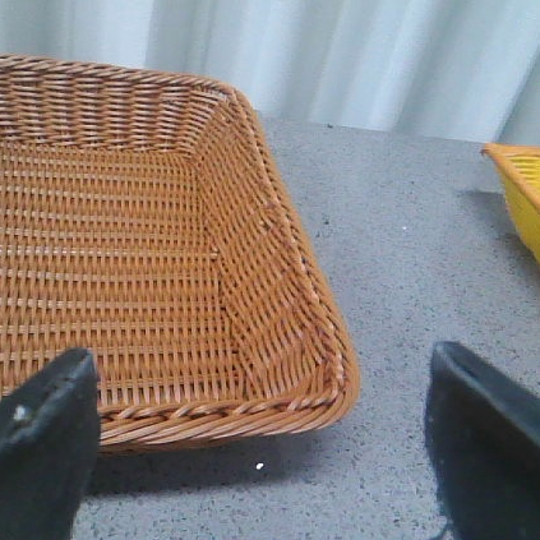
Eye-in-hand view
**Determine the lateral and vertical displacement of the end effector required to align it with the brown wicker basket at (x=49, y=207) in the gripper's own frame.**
left by 13.5 cm, then down by 5.3 cm

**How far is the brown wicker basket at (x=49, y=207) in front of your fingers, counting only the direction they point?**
30.1 cm

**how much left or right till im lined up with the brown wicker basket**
left by 13.5 cm

